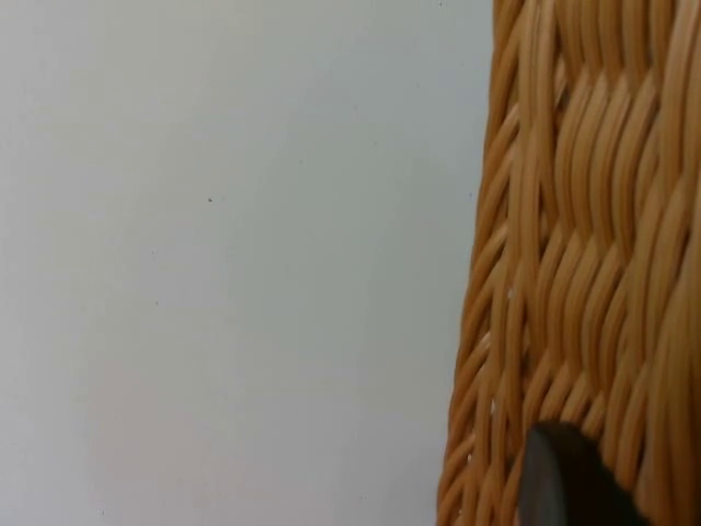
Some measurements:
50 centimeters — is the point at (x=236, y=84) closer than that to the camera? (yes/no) yes
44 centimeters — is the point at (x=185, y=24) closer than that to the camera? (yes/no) yes
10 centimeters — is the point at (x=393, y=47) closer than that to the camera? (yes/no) no
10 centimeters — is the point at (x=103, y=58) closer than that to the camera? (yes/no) no
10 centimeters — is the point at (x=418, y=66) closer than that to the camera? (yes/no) no
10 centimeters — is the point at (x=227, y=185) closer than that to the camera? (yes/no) no
